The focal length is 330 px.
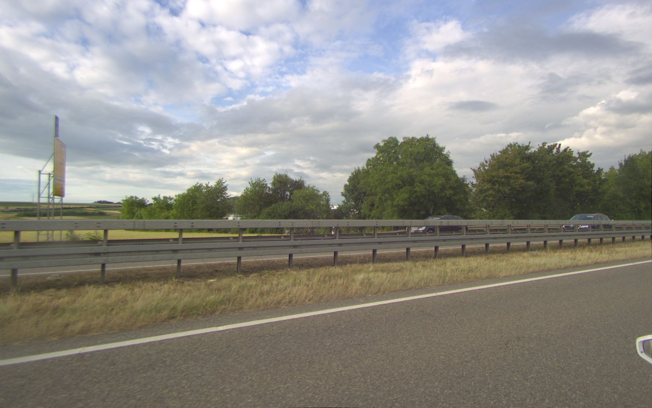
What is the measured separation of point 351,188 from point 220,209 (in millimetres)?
33419

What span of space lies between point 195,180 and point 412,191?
5384 cm

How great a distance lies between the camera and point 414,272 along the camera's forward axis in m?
7.18

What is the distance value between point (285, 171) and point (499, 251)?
67108 millimetres

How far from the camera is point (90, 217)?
6385 millimetres

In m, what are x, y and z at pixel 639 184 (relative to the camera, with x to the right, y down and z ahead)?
(44.98, -3.04, 48.33)

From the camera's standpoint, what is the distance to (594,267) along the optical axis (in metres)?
8.75

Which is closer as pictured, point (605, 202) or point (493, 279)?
point (493, 279)

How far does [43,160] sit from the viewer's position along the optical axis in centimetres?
1486

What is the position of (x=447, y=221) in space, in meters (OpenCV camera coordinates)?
(3.97, 0.49, 11.18)

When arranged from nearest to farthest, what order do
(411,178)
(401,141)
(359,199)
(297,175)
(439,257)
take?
(439,257), (411,178), (401,141), (359,199), (297,175)

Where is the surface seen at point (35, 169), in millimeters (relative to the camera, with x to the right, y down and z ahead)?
(-12807, -1539, 14602)

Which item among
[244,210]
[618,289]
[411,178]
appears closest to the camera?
[618,289]

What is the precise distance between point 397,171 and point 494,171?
907cm

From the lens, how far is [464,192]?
38518mm

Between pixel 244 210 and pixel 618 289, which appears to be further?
pixel 244 210

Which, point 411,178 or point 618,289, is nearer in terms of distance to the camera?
point 618,289

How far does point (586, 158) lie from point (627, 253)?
3835 cm

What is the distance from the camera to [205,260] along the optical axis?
9078 millimetres

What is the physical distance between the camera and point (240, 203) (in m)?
66.9

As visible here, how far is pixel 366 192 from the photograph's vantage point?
140 feet

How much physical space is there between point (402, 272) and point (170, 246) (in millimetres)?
4863

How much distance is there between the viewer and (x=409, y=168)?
33500 millimetres
